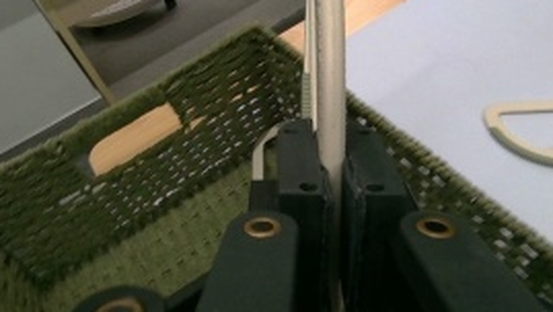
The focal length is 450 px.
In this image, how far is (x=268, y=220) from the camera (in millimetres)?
74

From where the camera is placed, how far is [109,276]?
1.203 feet

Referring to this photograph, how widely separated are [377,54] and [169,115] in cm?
23.9

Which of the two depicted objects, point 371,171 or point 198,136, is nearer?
point 371,171

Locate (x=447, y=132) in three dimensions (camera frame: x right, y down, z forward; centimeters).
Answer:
(14.8, -2.1, 38.7)

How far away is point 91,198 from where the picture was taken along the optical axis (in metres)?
0.35

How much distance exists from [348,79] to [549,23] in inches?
8.36

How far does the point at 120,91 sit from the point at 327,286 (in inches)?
63.57

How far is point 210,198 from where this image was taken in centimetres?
39.2

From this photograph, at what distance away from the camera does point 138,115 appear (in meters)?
0.33

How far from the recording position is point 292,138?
0.10 meters

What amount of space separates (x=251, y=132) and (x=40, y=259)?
20.1cm

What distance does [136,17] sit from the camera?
190.1 cm

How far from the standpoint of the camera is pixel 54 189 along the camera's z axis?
33.0cm

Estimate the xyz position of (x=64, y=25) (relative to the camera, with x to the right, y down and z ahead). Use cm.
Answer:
(-63.0, -38.9, 130.5)

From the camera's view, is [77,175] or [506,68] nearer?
[77,175]

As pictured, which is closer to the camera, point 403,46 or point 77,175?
point 77,175

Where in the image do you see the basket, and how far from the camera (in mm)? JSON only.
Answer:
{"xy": [50, 202], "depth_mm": 334}
